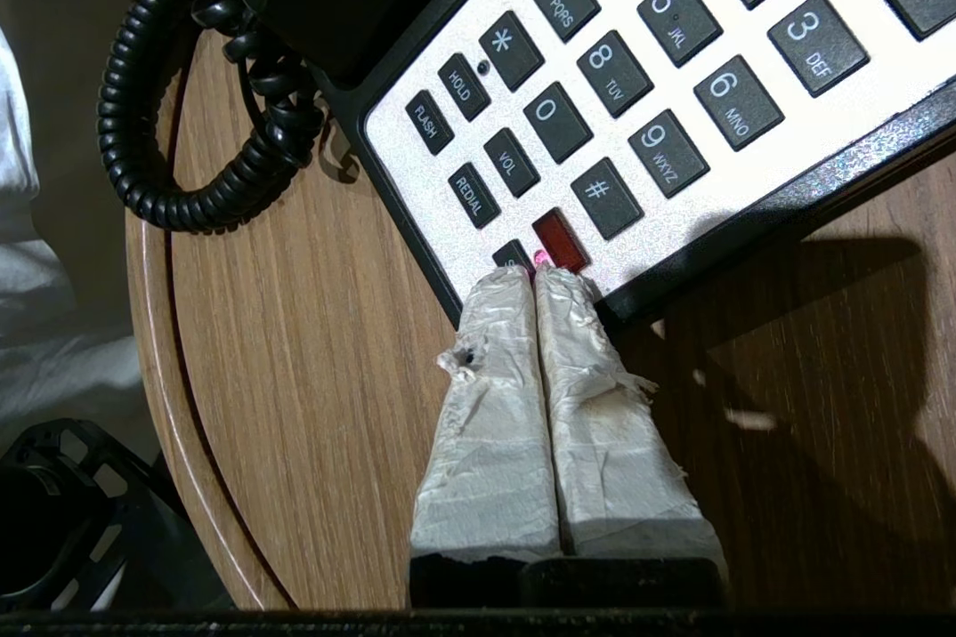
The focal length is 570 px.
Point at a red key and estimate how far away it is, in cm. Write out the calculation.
Pixel: (561, 241)
Edge pixels: (544, 215), (579, 273)
Apparent span = √((579 - 544)² + (273 - 215)²) = 68 px
Physical span ≈ 1.5 cm
Distance = focal length × physical span / apparent span = 570 × 1.5 / 68 = 12.6 cm
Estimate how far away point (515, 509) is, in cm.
7.2
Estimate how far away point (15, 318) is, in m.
0.417
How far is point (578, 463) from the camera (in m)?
0.078
